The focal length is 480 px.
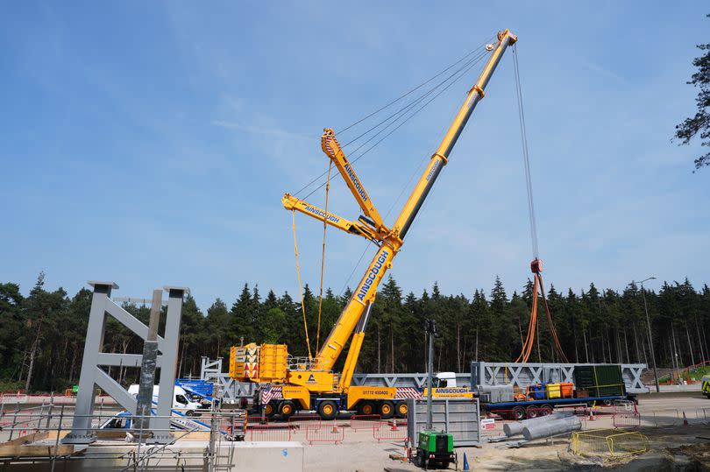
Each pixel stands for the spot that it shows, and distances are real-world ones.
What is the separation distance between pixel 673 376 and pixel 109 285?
82166mm

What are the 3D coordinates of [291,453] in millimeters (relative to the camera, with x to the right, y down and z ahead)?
(-1530, 5235, 11570)

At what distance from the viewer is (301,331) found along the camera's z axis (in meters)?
77.9

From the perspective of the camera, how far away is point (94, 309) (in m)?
11.0

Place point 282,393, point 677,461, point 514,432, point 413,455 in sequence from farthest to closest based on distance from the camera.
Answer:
point 282,393 > point 514,432 > point 413,455 > point 677,461

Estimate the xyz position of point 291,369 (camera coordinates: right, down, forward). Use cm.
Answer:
(-360, 759, 2720)

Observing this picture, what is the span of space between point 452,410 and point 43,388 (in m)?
82.1

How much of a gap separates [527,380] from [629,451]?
60.5 ft

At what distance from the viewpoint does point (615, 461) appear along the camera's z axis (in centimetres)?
1562

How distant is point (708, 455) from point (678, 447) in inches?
121

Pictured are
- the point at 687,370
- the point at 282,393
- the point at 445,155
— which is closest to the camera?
the point at 282,393

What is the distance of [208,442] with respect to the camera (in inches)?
467

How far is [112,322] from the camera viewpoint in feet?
240

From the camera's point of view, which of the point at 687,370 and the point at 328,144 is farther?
the point at 687,370

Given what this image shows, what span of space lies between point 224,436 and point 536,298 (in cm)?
2599

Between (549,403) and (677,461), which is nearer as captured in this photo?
(677,461)

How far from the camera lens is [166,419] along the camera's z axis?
11.0m

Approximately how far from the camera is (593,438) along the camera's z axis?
18938 millimetres

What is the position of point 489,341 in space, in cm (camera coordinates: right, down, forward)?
(2200, 1720, 7856)

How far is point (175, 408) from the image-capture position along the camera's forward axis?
2614 cm

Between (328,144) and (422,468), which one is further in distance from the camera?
(328,144)

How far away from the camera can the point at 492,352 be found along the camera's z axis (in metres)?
78.2

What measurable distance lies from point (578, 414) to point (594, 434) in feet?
33.9
